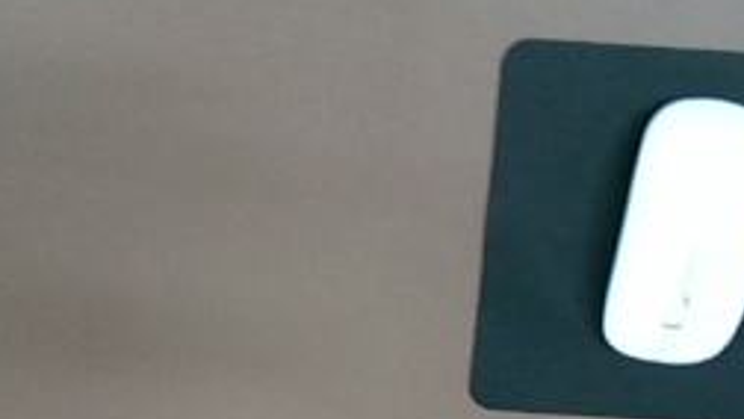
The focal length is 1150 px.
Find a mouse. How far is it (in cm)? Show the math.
Location: (692, 231)
Opposite edges: (663, 362), (725, 101)
Size in the image = √((725 − 663)² + (362 − 101)²) = 268 px
True size ≈ 11.1 cm
Depth = focal length × true size ÷ size in the image = 1150 × 11.1 ÷ 268 = 47.6 cm
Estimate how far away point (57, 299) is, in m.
0.513
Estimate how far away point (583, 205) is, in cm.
48.6
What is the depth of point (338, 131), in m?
0.481
